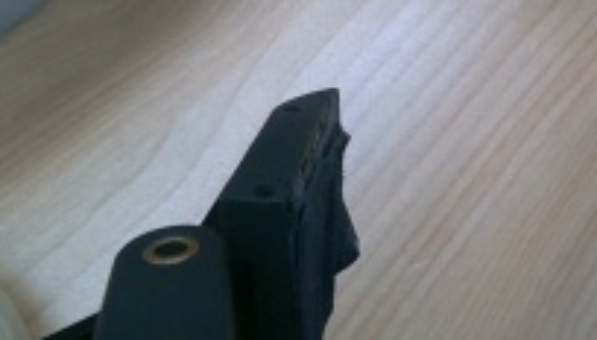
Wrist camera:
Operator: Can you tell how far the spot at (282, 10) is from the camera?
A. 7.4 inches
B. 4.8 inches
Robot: A.
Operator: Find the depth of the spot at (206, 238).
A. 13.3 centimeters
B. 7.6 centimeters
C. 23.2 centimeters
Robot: B.
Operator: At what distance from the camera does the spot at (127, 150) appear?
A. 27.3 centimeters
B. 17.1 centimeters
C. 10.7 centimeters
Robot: B.
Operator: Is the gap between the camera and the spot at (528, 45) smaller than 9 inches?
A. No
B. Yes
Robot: B.
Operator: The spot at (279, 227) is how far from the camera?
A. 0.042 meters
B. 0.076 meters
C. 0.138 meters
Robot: B.
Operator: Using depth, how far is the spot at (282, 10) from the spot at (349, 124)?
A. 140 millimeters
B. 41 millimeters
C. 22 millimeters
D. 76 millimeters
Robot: B.
